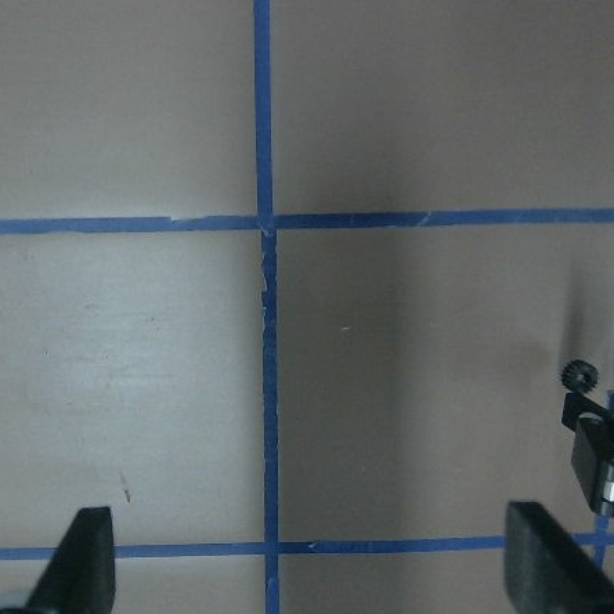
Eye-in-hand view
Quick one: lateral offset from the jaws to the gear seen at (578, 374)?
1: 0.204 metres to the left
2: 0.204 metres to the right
2: 0.204 metres to the right
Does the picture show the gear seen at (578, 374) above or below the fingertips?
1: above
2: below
1: above
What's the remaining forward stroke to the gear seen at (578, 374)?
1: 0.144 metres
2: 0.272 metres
2: 0.272 metres
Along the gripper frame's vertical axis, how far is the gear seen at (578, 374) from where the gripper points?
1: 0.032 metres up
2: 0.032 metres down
2: 0.032 metres down
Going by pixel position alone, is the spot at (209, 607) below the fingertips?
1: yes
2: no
1: yes
